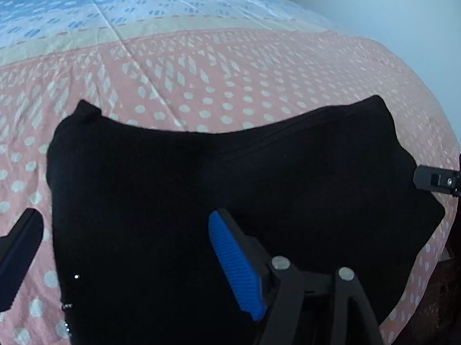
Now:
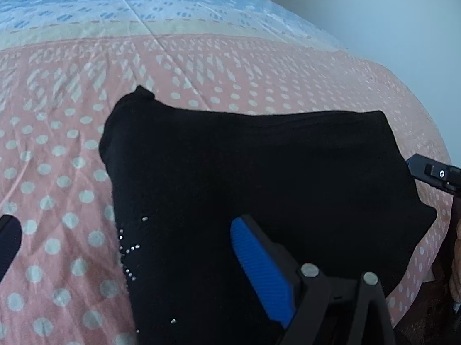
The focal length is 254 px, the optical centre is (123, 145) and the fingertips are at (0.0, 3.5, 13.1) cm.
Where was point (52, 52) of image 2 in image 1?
[16, 74]
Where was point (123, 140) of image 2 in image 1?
[63, 170]
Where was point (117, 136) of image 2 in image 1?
[58, 166]
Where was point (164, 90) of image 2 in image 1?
[128, 104]
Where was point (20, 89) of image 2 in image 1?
out of view
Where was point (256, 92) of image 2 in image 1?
[232, 92]
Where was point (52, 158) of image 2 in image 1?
[11, 194]
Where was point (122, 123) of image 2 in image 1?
[62, 152]
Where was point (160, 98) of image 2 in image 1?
[121, 115]
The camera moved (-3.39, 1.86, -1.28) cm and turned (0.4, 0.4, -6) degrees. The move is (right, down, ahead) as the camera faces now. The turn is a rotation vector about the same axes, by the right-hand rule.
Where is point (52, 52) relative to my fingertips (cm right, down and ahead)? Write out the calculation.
Match in image 1: (16, 74)
Lens distortion: too large to triangulate
Estimated depth ≈ 29.9 cm
Right of the camera ≈ -9.1 cm
Down from the camera ≈ -11.8 cm
Offset = (right, down, depth) - fingertips = (-9.1, -11.8, 29.9) - (0.0, 3.5, 13.1) = (-9.1, -15.3, 16.8) cm
Between the fingers? no
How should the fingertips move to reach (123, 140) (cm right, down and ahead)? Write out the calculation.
Match in image 1: (63, 170)
Lens distortion: small
Without the rotation = (63, 170) rotated by (-0.4, -0.4, 6) degrees = (59, 165)
Disparity in x = 59 - 123 = -64 px
Pixels from centre = 59 - 123 = -64 px
Depth = (focal length × move right - pixels from centre × move ahead) / disparity = (254 × (-3.39) - (-64) × (-1.28)) / (-64) = (-861.06 - 81.92) / (-64) = -942.98 / (-64) = 14.7 cm
Right of the camera = (x - centre x) × depth / focal length = (123 - 123) × 14.7 / 254 = 0.0 cm
Down from the camera = (y - centre y) × depth / focal length = (140 - 145) × 14.7 / 254 = -0.3 cm
Offset = (right, down, depth) - fingertips = (0.0, -0.3, 14.7) - (0.0, 3.5, 13.1) = (0.0, -3.8, 1.6) cm
Between the fingers? no
